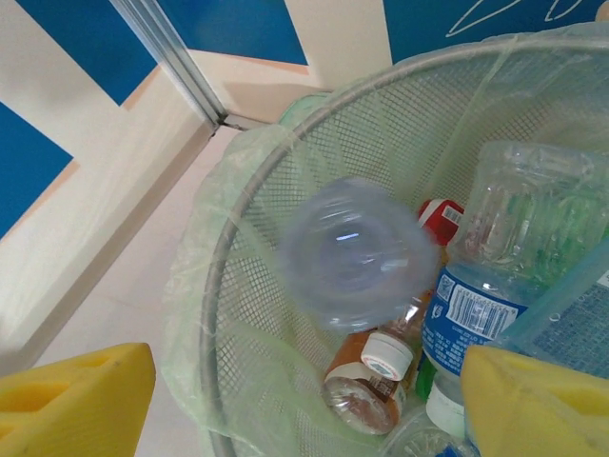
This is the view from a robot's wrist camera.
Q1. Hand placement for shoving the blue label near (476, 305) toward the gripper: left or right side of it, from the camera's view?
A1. right

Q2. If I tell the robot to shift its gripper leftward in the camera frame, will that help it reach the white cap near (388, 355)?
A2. no

